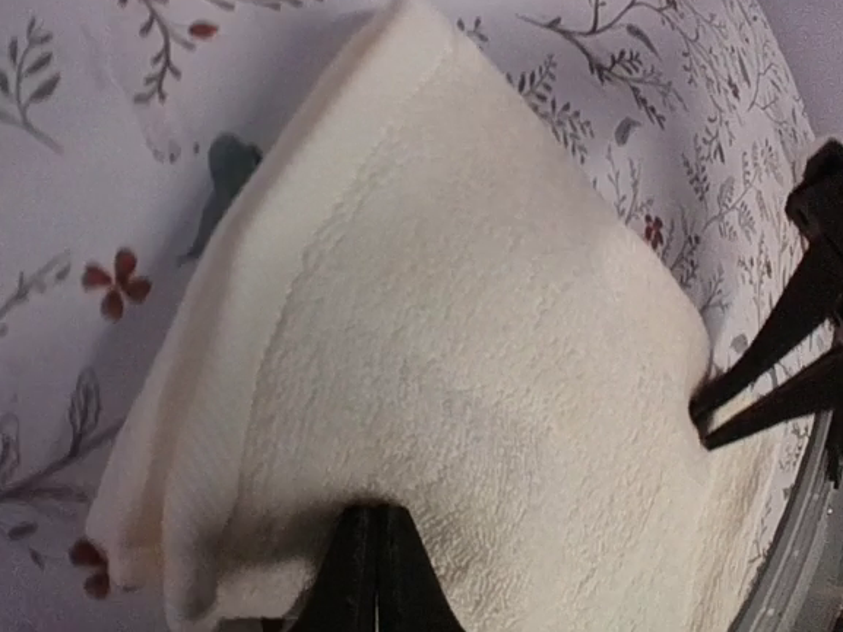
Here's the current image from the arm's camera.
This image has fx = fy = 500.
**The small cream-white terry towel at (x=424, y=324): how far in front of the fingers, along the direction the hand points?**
It's 28 mm.

